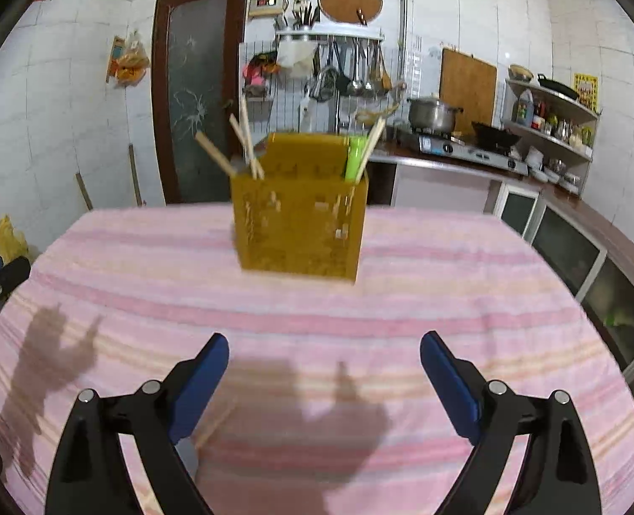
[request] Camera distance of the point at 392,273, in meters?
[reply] 0.332 m.
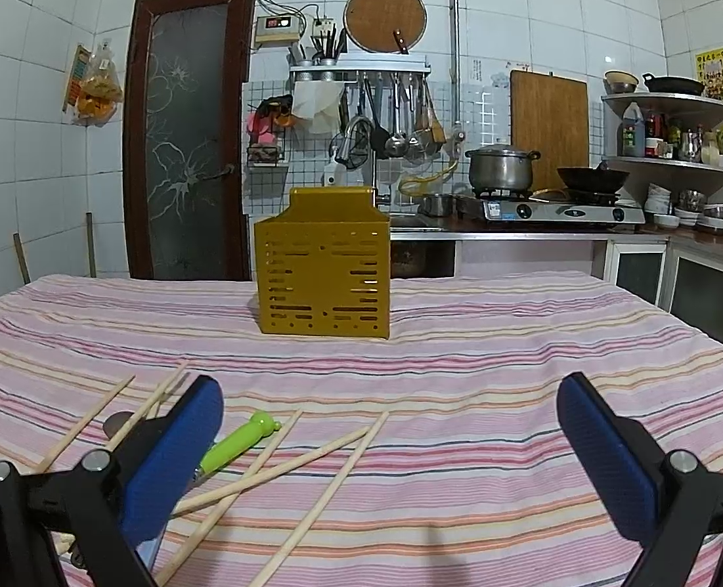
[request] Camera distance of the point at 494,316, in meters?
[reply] 0.491 m.
